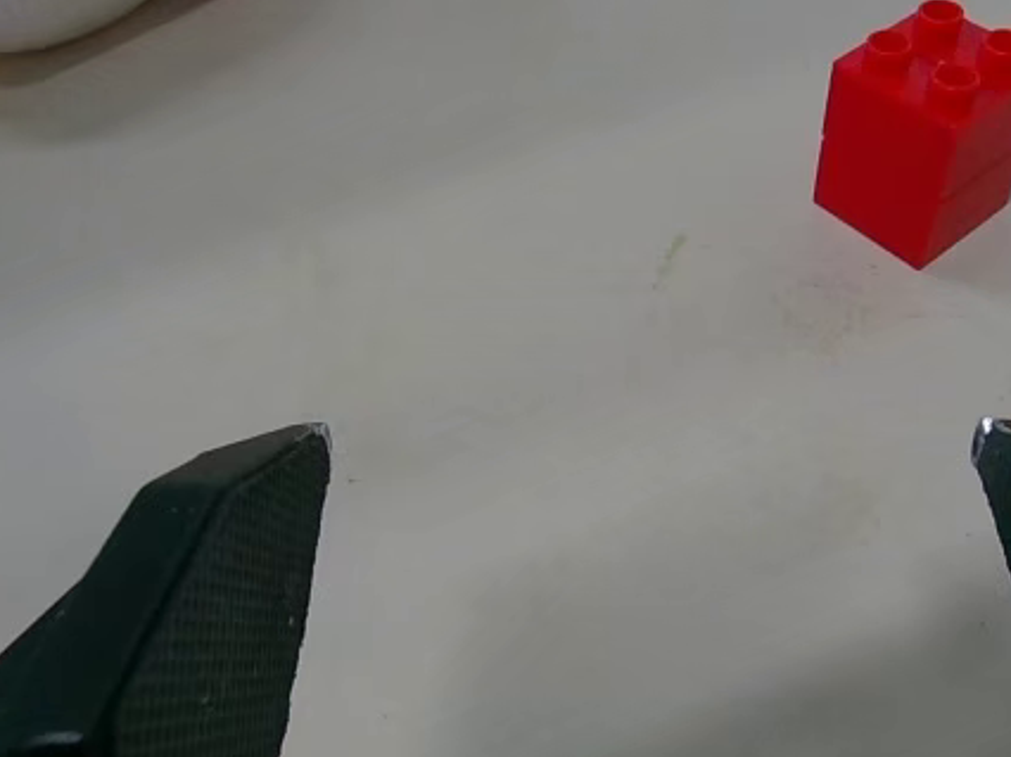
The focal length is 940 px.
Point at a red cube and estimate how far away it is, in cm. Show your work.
Location: (933, 107)
Endpoints: (881, 245), (963, 12)
Size in the image = √((963 - 881)² + (245 - 12)²) = 247 px
Physical size ≈ 4.6 cm
Depth = focal length · physical size / size in the image = 940 · 4.6 / 247 = 17.5 cm
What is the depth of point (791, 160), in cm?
20.9
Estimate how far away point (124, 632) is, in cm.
6.1
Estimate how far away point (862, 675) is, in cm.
12.7
